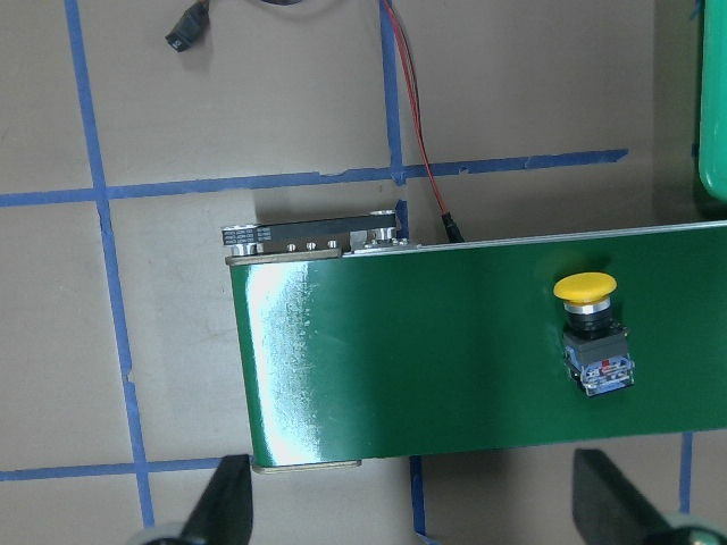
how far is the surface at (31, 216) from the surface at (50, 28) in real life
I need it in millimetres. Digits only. 145
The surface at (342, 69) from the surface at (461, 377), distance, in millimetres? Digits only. 249
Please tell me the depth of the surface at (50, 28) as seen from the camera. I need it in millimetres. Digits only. 400
